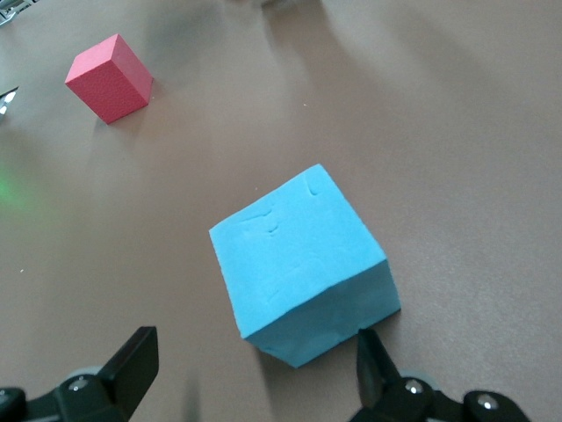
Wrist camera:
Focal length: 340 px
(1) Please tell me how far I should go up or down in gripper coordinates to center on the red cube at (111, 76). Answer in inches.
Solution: Up 7.0 inches
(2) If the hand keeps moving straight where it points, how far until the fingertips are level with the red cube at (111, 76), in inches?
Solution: Around 8.4 inches
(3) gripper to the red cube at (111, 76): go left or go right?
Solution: Left
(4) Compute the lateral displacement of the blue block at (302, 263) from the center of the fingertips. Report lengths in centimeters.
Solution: Right 1.8 centimeters
